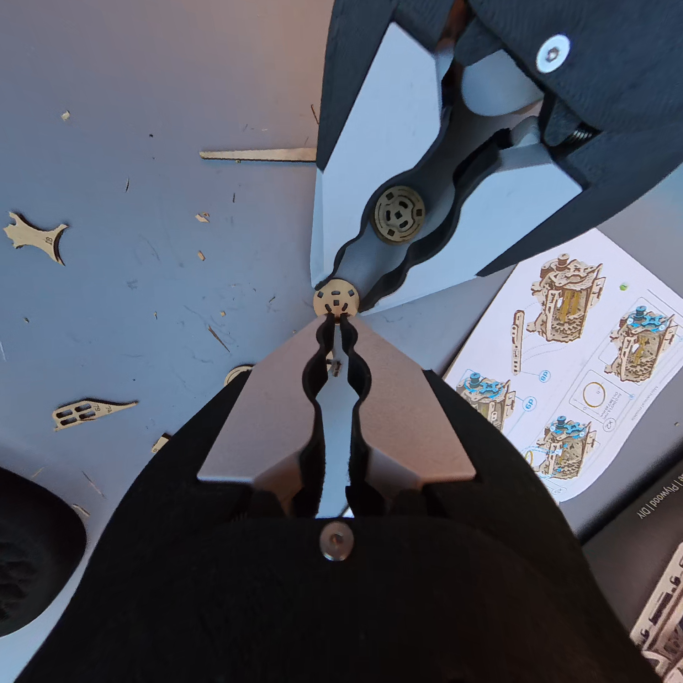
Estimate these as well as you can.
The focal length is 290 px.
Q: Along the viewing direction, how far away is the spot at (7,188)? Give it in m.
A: 0.135 meters
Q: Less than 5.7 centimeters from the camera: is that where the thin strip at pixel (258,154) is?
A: no
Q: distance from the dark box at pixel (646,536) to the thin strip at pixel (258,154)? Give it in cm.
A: 33.8 centimeters
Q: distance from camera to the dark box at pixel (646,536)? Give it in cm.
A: 19.6 centimeters
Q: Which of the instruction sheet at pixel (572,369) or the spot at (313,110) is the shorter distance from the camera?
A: the spot at (313,110)
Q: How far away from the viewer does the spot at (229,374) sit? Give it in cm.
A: 16.5 centimeters
